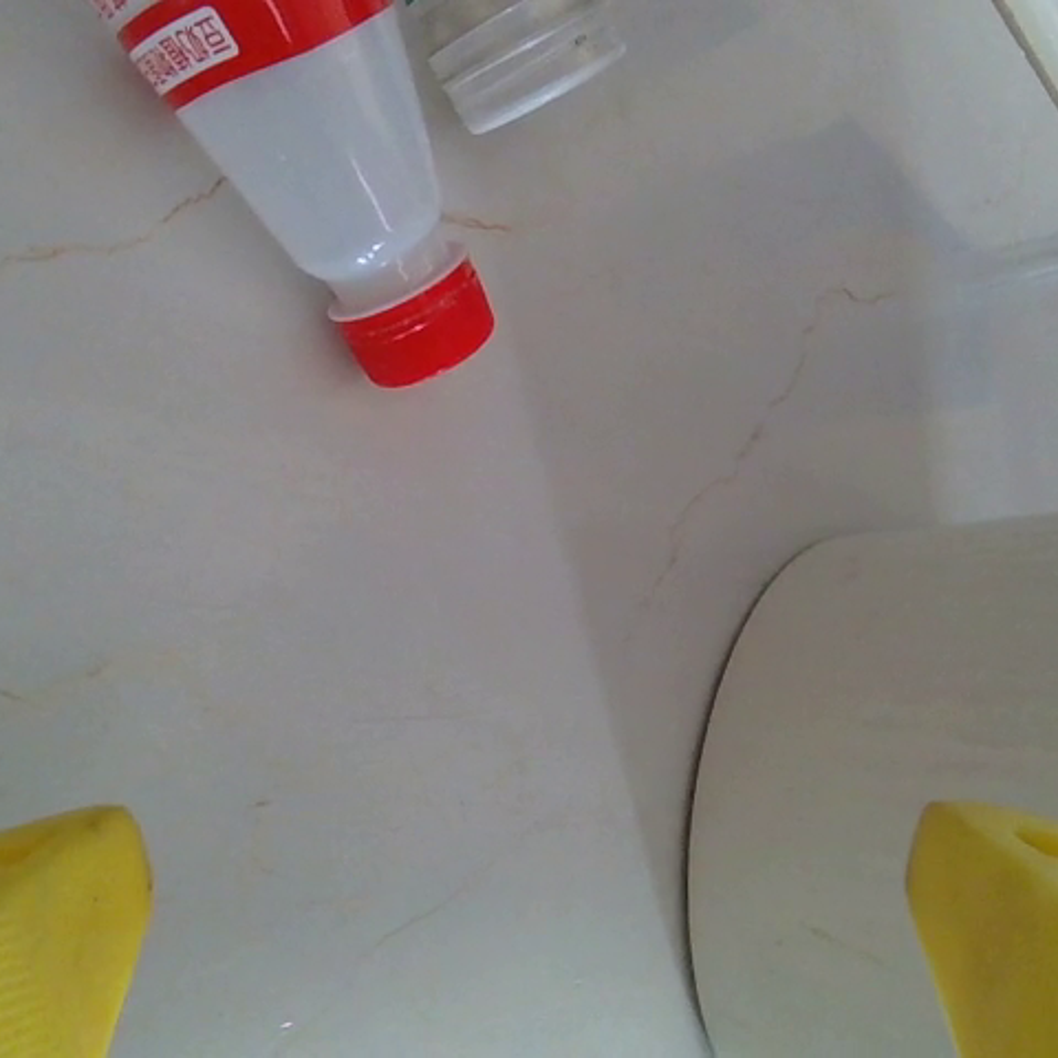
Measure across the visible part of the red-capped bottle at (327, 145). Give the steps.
Physical size ≈ 3.7 cm
Edges: (249, 204), (413, 81)
Size in pixels = √((413 - 249)² + (204 - 81)²) = 205 px
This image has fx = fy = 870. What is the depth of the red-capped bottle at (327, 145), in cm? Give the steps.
Depth = focal length × physical size / size in pixels = 870 × 3.7 / 205 = 15.7 cm
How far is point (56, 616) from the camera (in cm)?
14.6
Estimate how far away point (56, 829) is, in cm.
8.5
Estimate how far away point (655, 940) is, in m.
0.251
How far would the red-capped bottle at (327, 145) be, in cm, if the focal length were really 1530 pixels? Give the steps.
Depth = focal length × physical size / size in pixels = 1530 × 3.7 / 205 = 27.6 cm
